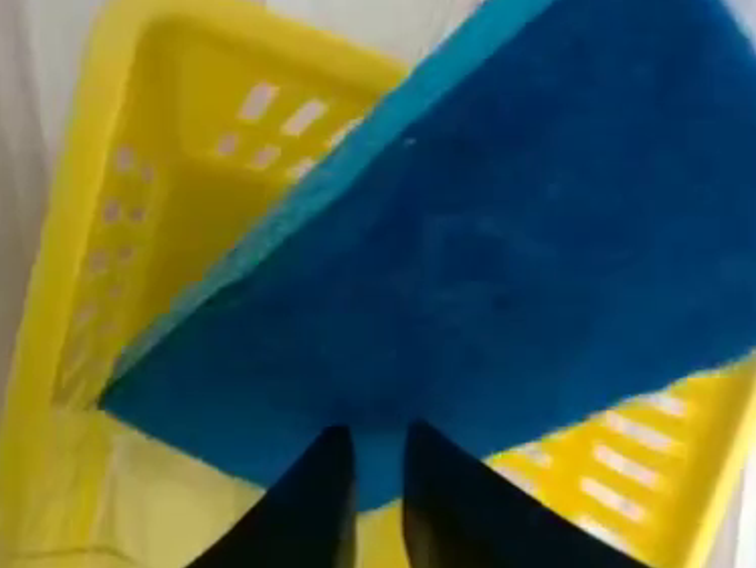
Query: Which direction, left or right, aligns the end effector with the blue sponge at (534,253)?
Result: right
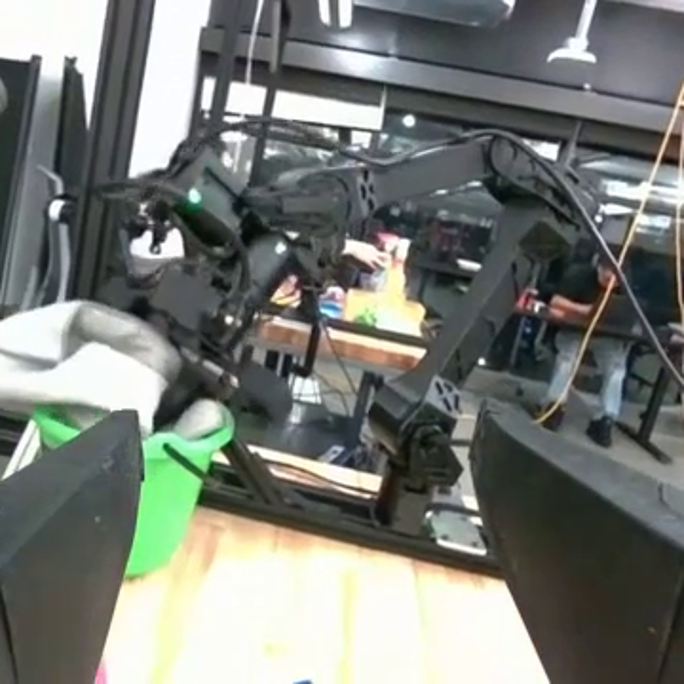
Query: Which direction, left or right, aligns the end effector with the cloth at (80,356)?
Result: left
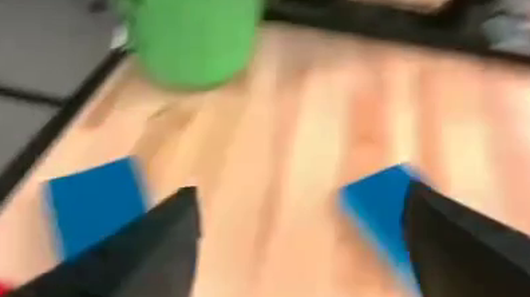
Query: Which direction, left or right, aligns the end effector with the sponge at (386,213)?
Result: right
